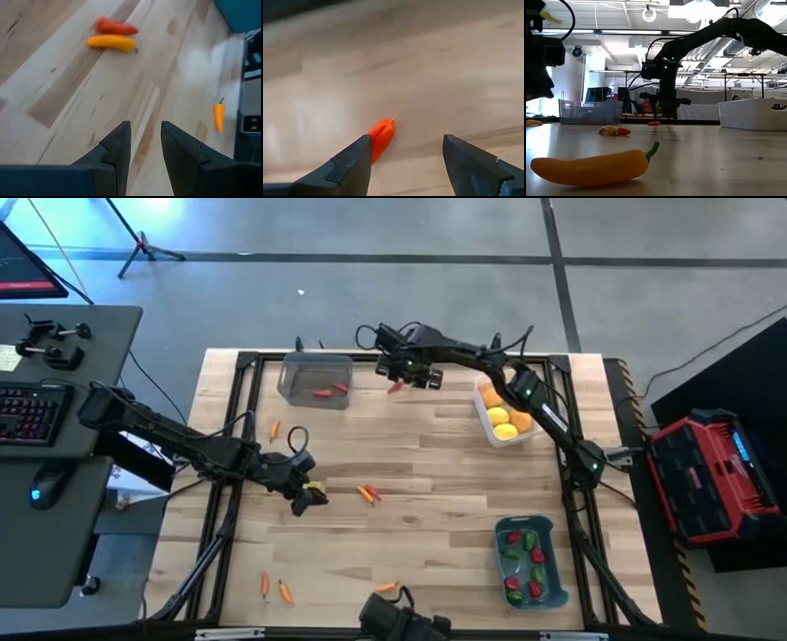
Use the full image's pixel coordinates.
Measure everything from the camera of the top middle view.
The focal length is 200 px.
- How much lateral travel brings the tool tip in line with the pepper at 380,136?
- Left: 1.8 cm
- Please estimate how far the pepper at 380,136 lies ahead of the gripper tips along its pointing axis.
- Approx. 0.8 cm
